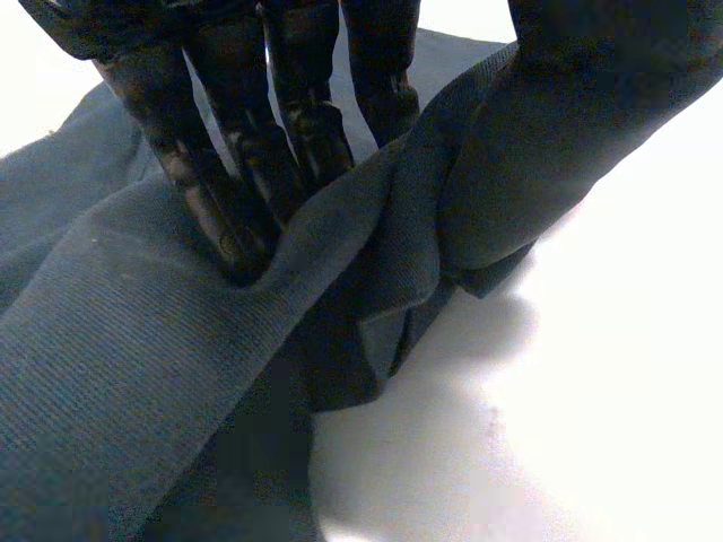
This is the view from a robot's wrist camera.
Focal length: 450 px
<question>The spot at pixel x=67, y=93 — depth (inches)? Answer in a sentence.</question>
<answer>The photo places the spot at pixel x=67, y=93 at a depth of 25.3 in.</answer>
